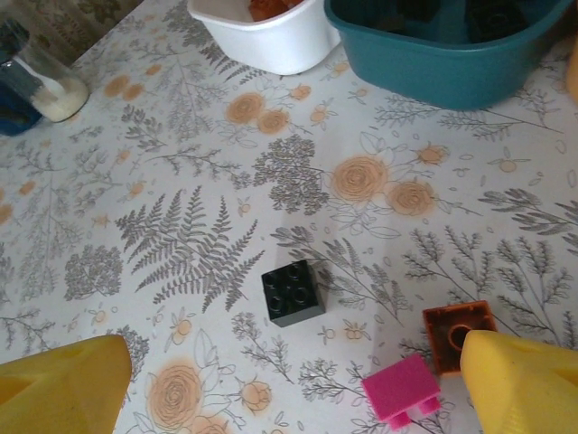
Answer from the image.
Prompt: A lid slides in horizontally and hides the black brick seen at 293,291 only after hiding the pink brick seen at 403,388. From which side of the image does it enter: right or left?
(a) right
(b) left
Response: a

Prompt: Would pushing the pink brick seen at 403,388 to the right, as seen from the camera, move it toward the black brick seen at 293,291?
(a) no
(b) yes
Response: a

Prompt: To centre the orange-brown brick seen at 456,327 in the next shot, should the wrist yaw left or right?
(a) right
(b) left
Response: a

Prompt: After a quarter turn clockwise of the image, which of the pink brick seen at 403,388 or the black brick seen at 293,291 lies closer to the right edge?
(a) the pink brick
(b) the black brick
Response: b

